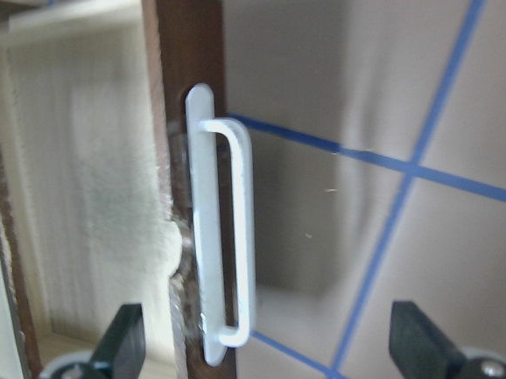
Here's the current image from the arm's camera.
left or right from the fingertips to the white handle at pixel (221, 336): left
the white handle at pixel (221, 336) vert. offset from the gripper axis, wrist cam: 8.4 cm down
the white handle at pixel (221, 336) camera range: 30.2 cm
